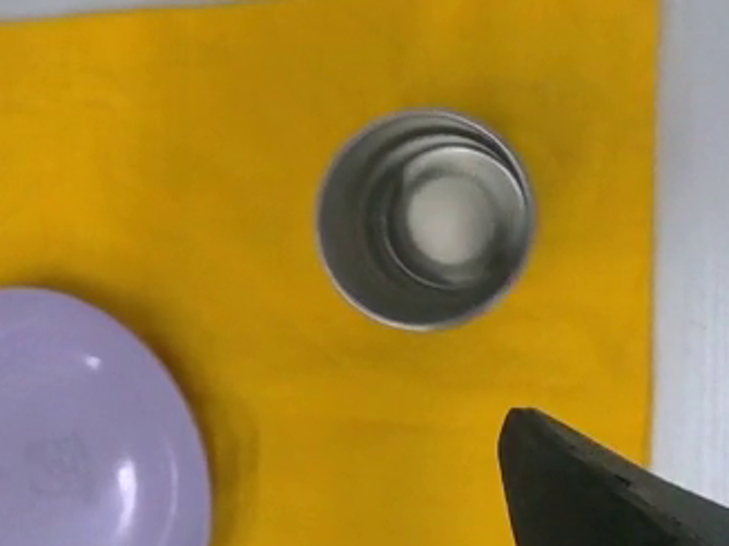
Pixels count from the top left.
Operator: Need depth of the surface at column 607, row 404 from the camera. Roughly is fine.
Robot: 38 centimetres
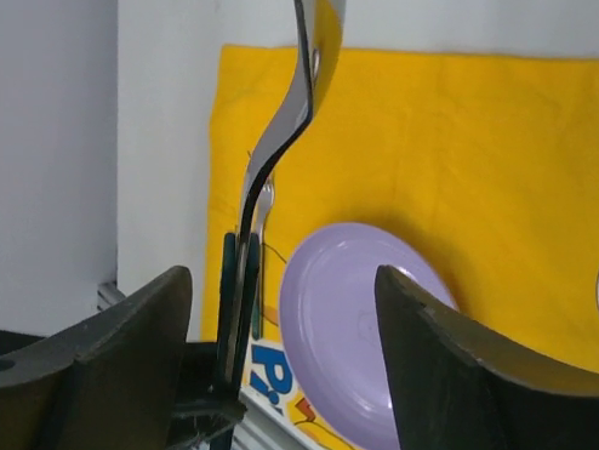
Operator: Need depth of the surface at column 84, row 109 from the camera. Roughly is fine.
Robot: 77 centimetres
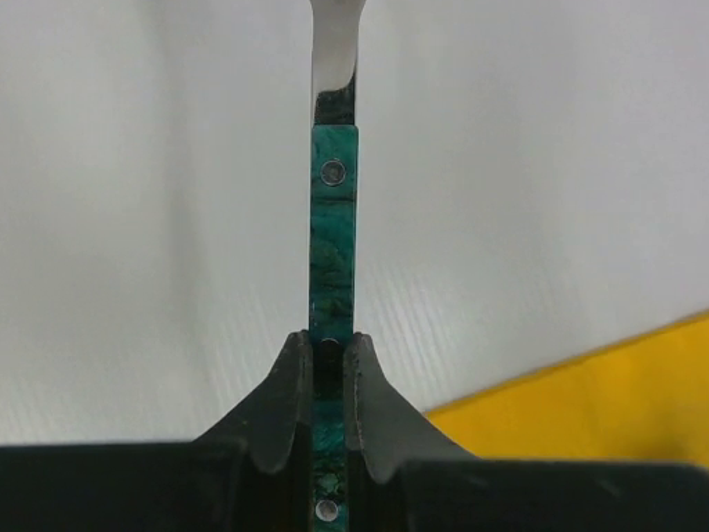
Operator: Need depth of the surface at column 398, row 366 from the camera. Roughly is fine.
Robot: 27 centimetres
